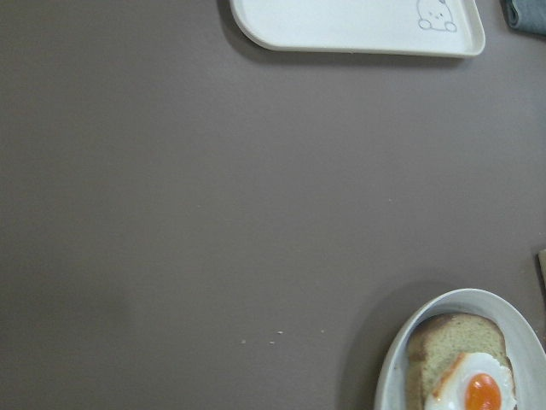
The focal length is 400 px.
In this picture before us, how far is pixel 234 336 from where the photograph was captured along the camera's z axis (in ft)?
0.878

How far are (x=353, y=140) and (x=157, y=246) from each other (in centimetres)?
19.1

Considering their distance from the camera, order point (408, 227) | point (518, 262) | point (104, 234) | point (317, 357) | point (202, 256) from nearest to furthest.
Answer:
point (104, 234) → point (202, 256) → point (317, 357) → point (408, 227) → point (518, 262)

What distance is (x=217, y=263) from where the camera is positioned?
0.273 m

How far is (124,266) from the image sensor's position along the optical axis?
0.247 metres

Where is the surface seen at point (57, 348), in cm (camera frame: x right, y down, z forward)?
(-12.1, 8.0, 22.3)

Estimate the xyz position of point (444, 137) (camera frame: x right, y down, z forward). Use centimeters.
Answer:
(17.4, -7.0, 40.3)

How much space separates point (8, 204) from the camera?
22.7 cm

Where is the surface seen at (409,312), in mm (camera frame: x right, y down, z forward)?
(116, 89, 337)

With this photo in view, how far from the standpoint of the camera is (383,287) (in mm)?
331

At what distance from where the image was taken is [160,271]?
256mm

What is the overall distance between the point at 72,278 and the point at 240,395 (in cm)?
12.9

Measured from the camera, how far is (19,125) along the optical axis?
238 mm

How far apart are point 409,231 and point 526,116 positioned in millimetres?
255

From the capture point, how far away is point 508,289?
398 millimetres

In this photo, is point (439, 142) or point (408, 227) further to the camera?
point (439, 142)

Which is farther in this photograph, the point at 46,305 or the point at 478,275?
the point at 478,275

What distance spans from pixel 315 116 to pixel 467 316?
0.696ft

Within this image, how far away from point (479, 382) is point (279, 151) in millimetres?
241

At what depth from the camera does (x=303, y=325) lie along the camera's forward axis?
292 mm

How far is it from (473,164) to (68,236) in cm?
38.0

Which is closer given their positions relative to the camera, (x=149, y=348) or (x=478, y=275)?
(x=149, y=348)

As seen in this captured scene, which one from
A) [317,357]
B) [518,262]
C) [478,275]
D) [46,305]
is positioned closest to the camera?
[46,305]
